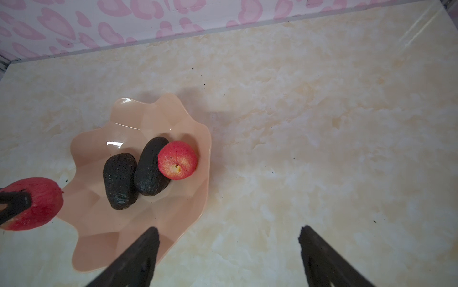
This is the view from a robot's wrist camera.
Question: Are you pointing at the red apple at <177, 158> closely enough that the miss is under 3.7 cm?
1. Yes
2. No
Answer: 2

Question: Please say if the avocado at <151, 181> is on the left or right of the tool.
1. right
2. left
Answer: 2

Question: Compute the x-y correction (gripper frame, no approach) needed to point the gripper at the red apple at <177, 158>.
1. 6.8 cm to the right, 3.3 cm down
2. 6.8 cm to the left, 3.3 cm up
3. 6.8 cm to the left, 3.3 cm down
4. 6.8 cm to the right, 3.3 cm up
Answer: 3

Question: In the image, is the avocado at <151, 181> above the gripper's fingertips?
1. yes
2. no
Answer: 1

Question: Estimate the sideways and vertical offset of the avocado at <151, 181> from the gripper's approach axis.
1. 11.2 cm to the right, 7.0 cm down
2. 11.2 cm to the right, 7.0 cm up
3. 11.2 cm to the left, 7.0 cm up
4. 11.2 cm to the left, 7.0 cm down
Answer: 4

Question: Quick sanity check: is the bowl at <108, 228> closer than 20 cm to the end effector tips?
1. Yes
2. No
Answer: 2

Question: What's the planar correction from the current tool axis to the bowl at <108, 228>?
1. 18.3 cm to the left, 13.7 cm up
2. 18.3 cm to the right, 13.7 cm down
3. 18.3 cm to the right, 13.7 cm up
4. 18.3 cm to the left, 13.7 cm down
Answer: 4

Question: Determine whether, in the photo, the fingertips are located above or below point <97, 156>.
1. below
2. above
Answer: 1

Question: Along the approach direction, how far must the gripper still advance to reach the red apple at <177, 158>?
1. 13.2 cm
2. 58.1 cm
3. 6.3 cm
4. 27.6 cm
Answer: 1

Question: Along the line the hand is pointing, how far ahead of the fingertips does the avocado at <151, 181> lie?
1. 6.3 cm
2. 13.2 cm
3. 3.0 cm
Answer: 2

